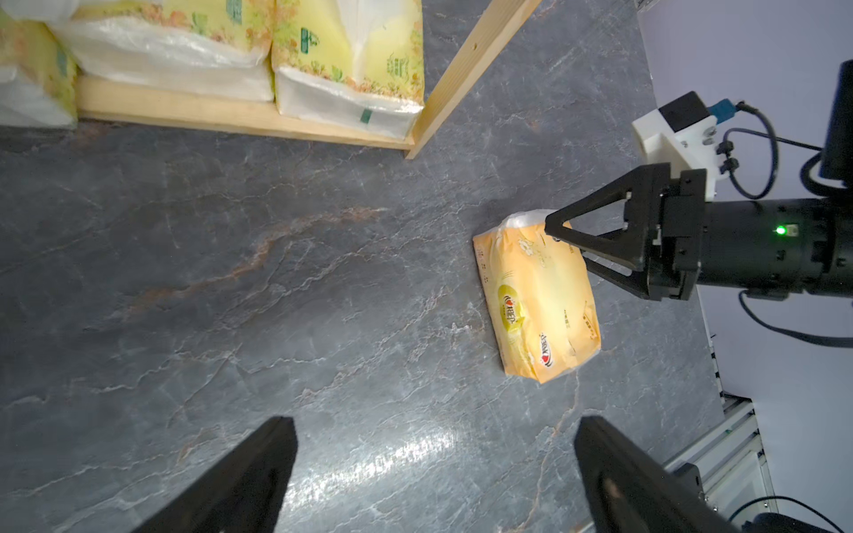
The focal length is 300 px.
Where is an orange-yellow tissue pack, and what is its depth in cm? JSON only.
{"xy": [534, 278], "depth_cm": 25.8}
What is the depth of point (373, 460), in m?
0.221
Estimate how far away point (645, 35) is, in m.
0.590
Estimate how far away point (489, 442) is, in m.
0.266
